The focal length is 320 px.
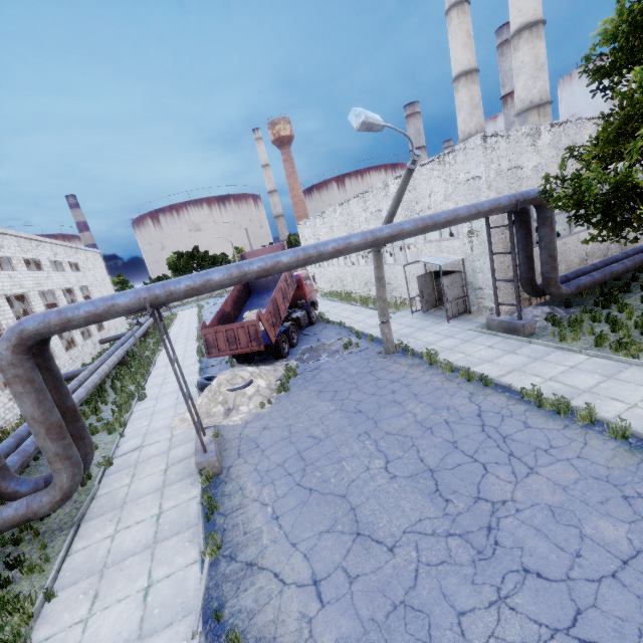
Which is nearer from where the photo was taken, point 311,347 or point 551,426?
point 551,426

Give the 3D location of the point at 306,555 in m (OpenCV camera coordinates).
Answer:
(-0.27, 4.31, 5.94)

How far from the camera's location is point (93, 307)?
24.2 feet

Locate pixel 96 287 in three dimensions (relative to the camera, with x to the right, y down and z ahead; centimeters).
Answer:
(-2656, -398, 3803)

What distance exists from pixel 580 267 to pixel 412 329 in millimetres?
9136

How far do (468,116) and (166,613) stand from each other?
143ft

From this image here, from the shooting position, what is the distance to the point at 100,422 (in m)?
14.6

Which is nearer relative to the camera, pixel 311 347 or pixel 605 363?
pixel 605 363

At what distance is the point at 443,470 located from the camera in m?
7.08

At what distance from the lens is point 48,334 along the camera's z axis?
23.7ft

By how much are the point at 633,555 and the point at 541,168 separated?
1530 cm

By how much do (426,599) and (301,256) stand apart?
7551mm

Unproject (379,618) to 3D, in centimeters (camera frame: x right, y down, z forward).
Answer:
(84, 434, 470)

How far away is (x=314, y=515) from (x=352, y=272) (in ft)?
75.3

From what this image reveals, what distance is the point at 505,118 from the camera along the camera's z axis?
259 ft

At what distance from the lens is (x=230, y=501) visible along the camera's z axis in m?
7.75

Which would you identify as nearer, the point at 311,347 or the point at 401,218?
the point at 311,347

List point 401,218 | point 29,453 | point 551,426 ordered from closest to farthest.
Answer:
point 551,426, point 29,453, point 401,218

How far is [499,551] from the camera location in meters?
5.19

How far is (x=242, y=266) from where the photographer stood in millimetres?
8453

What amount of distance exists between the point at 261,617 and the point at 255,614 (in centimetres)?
13

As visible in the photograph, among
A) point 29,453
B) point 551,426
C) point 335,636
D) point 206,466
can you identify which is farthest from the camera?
point 29,453

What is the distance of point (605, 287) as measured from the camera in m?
15.6
